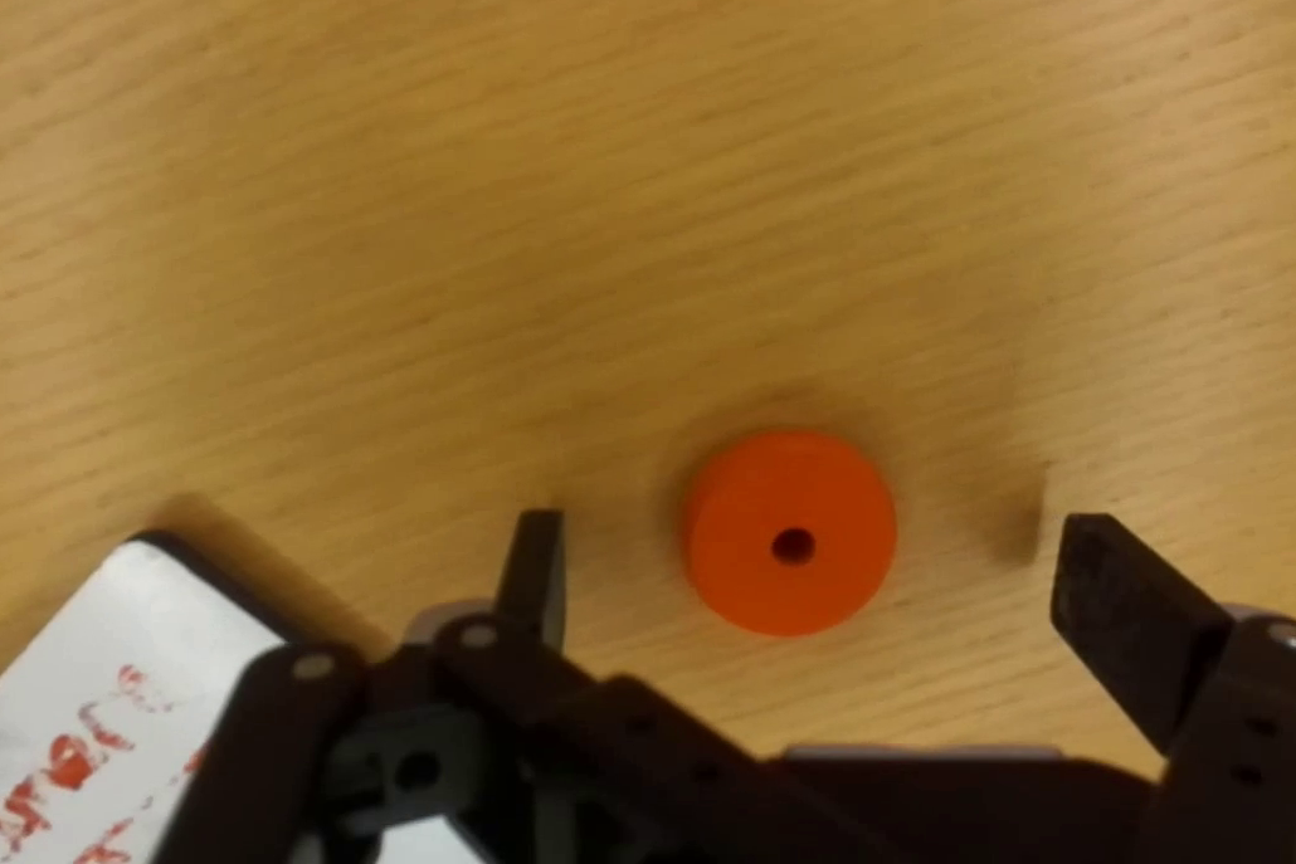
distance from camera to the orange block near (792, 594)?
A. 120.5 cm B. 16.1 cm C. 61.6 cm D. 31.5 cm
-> B
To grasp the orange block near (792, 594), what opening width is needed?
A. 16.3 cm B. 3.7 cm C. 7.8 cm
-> B
